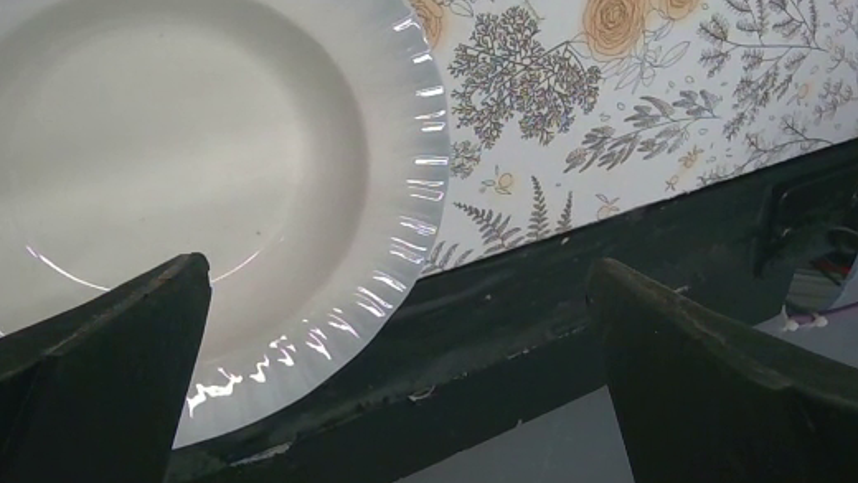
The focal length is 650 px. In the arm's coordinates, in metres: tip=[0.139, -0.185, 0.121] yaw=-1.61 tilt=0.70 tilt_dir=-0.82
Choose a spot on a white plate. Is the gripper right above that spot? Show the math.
White plate: pixel (146, 65)
Going straight down, the gripper lands at: (251, 144)
Gap right in the picture ≈ -0.031 m
Gap up in the picture ≈ 0.032 m
Picture right, in the arm's axes = (cos(yaw), sin(yaw)) = (cos(-1.61), sin(-1.61)) = (-0.039, -0.999)
Picture up, in the arm's axes = (-sin(yaw), cos(yaw)) = (0.999, -0.039)
Move = gap right × picture right + gap up × picture up = -0.031 × (-0.039, -0.999) + 0.032 × (0.999, -0.039) = (0.033, 0.030) m
Goal = tip + move = (0.139, -0.185) + (0.033, 0.030) = (0.172, -0.155) m
Length of the move = √(0.033² + 0.030²) = 0.045 m
Lined up (within 0.02 m)? 0.045 ≥ 0.02, so no
